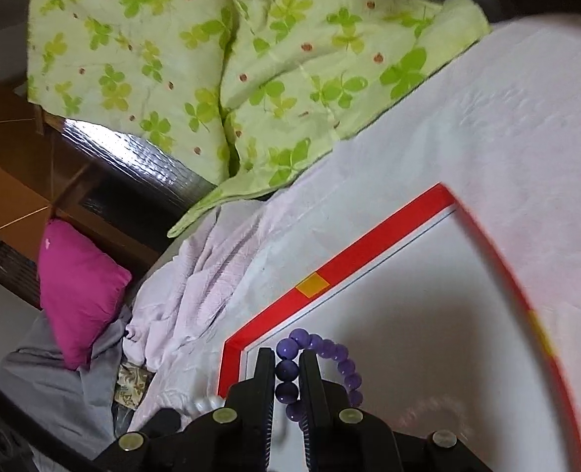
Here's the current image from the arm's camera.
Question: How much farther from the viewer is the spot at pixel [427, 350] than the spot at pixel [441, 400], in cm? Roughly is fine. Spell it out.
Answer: three centimetres

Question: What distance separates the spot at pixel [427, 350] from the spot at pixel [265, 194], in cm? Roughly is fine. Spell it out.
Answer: forty-four centimetres

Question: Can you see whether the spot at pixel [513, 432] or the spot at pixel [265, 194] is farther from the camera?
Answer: the spot at pixel [265, 194]

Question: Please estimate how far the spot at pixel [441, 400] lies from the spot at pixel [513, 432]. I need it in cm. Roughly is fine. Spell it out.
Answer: five centimetres

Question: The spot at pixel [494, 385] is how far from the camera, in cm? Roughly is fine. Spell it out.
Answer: twelve centimetres

